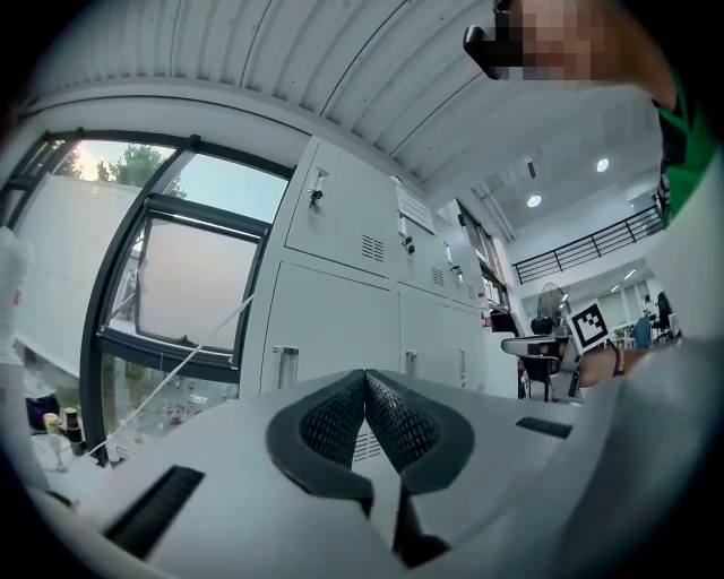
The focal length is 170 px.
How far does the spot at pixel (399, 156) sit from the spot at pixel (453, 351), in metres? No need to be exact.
1.76 m

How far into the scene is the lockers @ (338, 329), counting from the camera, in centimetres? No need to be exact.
32 cm

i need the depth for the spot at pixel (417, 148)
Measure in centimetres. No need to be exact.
132 cm

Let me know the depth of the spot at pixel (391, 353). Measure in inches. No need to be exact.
15 in

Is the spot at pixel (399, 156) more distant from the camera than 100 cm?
yes

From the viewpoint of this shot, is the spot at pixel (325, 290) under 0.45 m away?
yes

